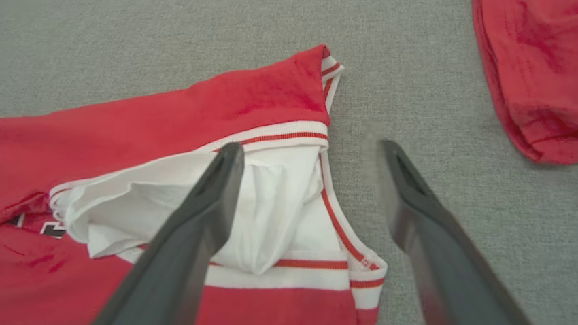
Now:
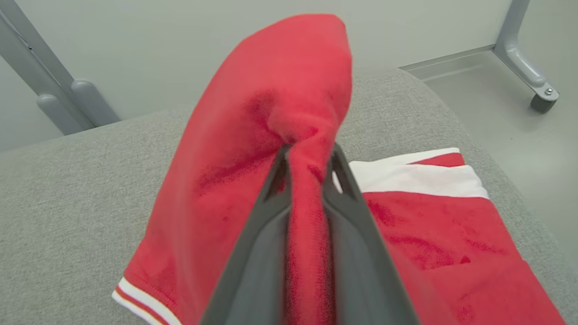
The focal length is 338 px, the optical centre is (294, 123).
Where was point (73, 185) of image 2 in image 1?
out of view
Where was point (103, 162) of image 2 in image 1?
out of view
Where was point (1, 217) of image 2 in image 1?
out of view
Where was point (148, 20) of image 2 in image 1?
out of view
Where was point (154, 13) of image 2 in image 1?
out of view
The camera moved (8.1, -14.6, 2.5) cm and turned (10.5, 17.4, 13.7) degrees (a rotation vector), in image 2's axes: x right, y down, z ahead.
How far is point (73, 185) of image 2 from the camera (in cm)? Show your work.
Match in image 1: out of view, so can't triangulate
Estimated depth ≈ 31.3 cm
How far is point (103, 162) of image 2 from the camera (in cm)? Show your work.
Match in image 1: out of view, so can't triangulate
Estimated depth ≈ 33.3 cm
